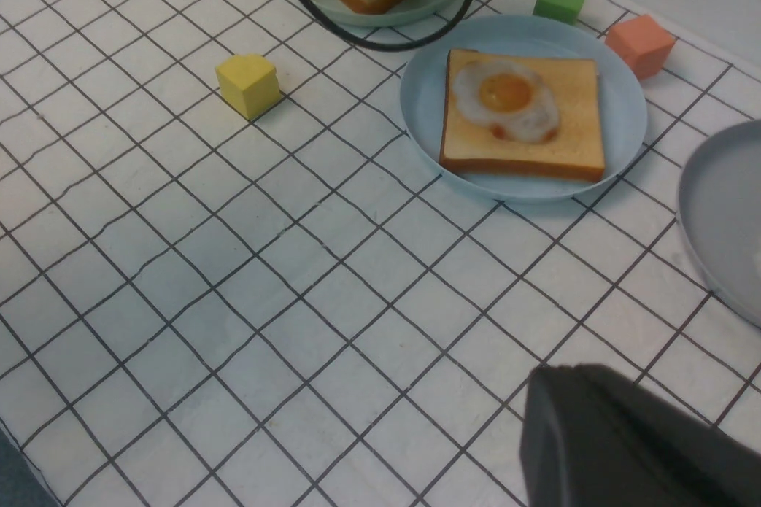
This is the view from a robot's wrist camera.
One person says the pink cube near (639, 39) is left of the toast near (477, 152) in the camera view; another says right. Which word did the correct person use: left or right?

right

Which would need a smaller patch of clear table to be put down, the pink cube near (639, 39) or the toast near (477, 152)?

the pink cube

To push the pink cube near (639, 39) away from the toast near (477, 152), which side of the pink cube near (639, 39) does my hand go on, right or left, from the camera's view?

left

